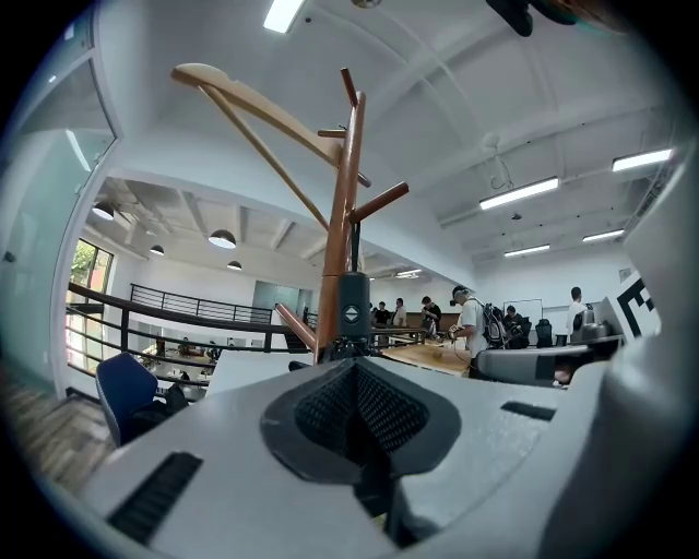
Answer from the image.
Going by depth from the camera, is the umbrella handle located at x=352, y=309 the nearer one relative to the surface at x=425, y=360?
yes
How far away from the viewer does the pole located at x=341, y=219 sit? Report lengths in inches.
around 8.2 inches
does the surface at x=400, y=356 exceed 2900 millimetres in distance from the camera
no
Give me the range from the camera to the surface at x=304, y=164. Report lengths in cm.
around 175.2 centimetres
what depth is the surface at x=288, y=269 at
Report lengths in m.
around 6.245 metres
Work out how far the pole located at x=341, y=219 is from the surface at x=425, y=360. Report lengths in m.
around 1.779 metres
